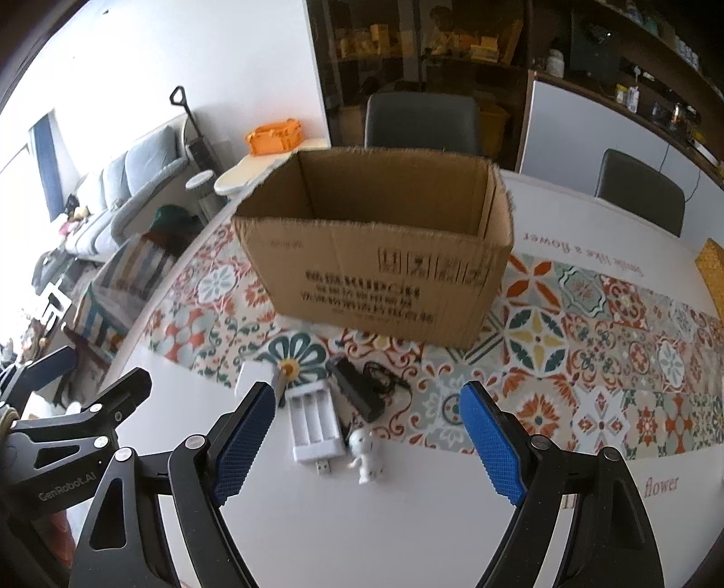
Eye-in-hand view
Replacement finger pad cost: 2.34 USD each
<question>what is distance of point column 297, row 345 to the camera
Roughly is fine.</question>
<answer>316 mm</answer>
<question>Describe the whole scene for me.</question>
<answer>A table with a colorful patterned tile-style runner holds an open cardboard box and a few small items, including a white slotted case, a black device and a little white figurine. Black gripper arms with blue pads reach in from the bottom of the view. Behind the table are dark chairs and shelves, with a light sofa off to the left.</answer>
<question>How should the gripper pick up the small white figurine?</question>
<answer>Grip it gently around the body with light force so it doesn't slip or get damaged.</answer>
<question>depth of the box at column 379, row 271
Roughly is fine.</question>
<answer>221 mm</answer>
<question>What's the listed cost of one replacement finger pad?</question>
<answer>It's listed at 2.34 USD.</answer>
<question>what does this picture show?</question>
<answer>It shows robot gripper fingers over a table with small objects lying in front of a cardboard box.</answer>
